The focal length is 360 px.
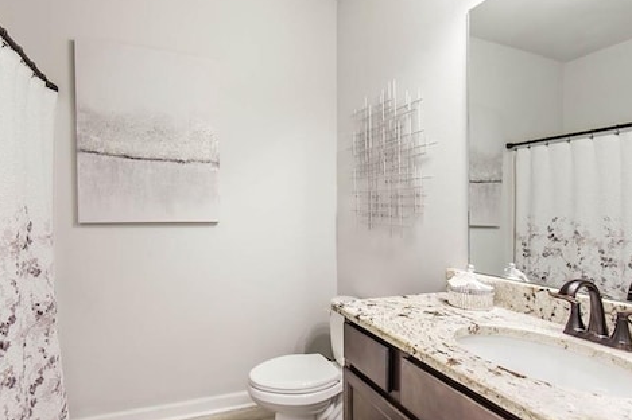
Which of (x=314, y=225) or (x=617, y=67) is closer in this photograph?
(x=617, y=67)

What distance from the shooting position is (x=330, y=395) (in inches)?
66.9

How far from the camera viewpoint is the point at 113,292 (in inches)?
75.8

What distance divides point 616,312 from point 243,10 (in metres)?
2.30

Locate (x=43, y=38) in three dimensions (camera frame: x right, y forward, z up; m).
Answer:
(-1.42, 1.76, 0.90)

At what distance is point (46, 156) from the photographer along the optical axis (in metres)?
1.62

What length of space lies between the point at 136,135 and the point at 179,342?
1223 millimetres

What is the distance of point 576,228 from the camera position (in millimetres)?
1138

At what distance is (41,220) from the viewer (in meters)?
1.56

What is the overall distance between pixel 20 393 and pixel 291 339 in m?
1.43

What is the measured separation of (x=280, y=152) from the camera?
7.59 ft

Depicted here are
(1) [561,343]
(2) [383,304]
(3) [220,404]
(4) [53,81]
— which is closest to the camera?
(1) [561,343]

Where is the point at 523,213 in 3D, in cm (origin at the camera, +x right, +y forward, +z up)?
(73, 131, -1)

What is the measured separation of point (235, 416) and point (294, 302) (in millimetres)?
740

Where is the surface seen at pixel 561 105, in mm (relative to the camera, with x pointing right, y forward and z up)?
(774, 1178, 333)

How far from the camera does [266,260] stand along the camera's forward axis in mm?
2289

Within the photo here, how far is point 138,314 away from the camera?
6.49 ft

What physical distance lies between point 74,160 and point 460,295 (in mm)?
1956

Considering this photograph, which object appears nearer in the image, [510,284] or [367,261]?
[510,284]

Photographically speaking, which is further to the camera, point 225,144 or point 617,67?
point 225,144

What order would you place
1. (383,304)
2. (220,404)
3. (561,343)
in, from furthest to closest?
(220,404), (383,304), (561,343)

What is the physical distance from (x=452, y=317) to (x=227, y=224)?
1422 millimetres

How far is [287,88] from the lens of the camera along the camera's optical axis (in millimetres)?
2324
